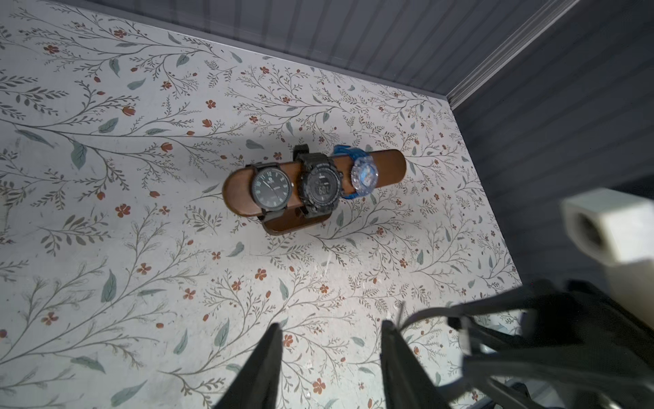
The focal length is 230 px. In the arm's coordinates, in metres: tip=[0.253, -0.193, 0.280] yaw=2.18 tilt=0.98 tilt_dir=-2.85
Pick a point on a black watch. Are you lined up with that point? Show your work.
Black watch: pixel (271, 188)
Going straight down, the gripper lands at: (244, 323)
Gap right in the image ≈ -0.011 m (as if seen from straight overhead; perspective puts the point's pixel right of the landing spot)
Gap up in the image ≈ 0.113 m
Image right, in the arm's axes = (cos(yaw), sin(yaw)) = (cos(2.18), sin(2.18)) = (-0.572, 0.820)
Image up, in the arm's axes = (-sin(yaw), cos(yaw)) = (-0.820, -0.572)
Move = gap right × image right + gap up × image up = -0.011 × (-0.572, 0.820) + 0.113 × (-0.820, -0.572) = (-0.086, -0.074) m
New position = tip + move = (0.253, -0.193) + (-0.086, -0.074) = (0.167, -0.267) m
Length of the move = √((-0.086)² + (-0.074)²) = 0.113 m
Lined up (within 0.02 m)? 0.113 ≥ 0.02, so no
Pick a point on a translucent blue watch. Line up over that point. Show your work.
Translucent blue watch: pixel (364, 173)
Going straight down, the gripper lands at: (244, 323)
Gap right in the image ≈ 0.091 m
Gap up in the image ≈ 0.148 m
Image right, in the arm's axes = (cos(yaw), sin(yaw)) = (cos(2.18), sin(2.18)) = (-0.572, 0.820)
Image up, in the arm's axes = (-sin(yaw), cos(yaw)) = (-0.820, -0.572)
Move = gap right × image right + gap up × image up = 0.091 × (-0.572, 0.820) + 0.148 × (-0.820, -0.572) = (-0.173, -0.010) m
New position = tip + move = (0.253, -0.193) + (-0.173, -0.010) = (0.080, -0.203) m
Length of the move = √((-0.173)² + (-0.010)²) = 0.173 m
Lined up before moving (within 0.02 m)? 0.173 ≥ 0.02, so no
